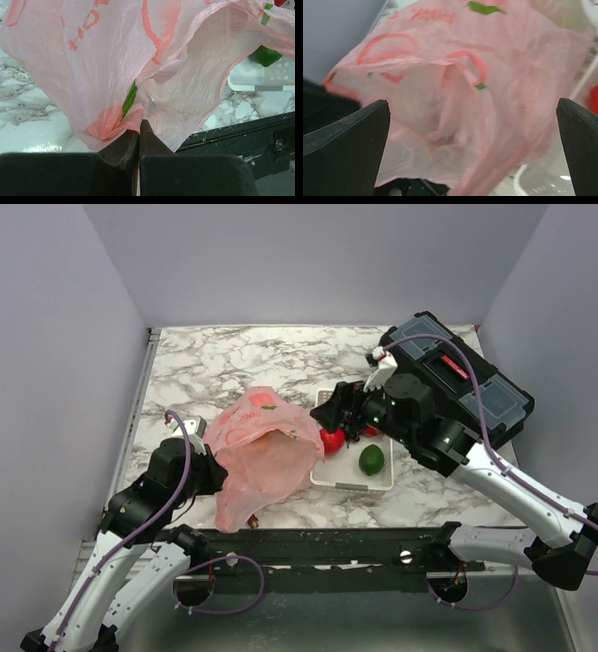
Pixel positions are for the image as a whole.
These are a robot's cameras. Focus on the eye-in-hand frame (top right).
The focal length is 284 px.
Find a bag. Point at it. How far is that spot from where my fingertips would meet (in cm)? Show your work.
Where the fingertips would meet: pixel (473, 105), depth ≈ 14.9 cm
Bag: pixel (468, 58), depth ≈ 29.8 cm
Ahead = object depth - fingertip depth = 29.8 - 14.9 = 14.9 cm
Right of the fingertips ≈ -1.1 cm
Down from the fingertips ≈ -2.9 cm
Distance = √(ahead² + right² + down²) = √(14.9² + (-1.1)² + (-2.9)²) = 15.2 cm
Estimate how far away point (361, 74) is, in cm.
34.8
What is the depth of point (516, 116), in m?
0.279
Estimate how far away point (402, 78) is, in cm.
34.2
